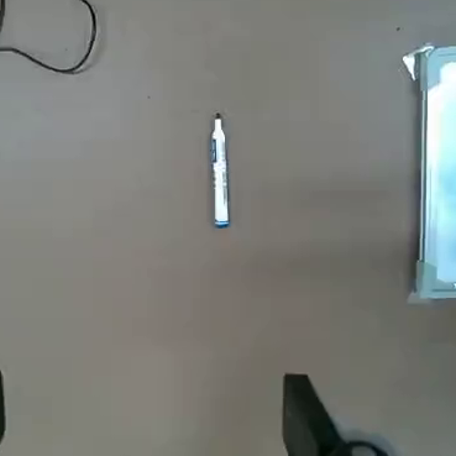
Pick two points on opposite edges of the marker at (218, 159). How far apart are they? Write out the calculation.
Physical size ≈ 13.5 cm
Endpoints: (216, 114), (222, 226)
Apparent size = √((222 - 216)² + (226 - 114)²) = 112 px
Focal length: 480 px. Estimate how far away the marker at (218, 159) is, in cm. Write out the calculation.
Depth = focal length · physical size / apparent size = 480 · 13.5 / 112 = 57.9 cm
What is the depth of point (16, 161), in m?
0.597
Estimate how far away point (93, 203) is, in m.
0.600
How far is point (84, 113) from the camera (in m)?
0.584
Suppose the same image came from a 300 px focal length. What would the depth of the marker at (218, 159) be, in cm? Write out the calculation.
Depth = focal length · physical size / apparent size = 300 · 13.5 / 112 = 36.2 cm
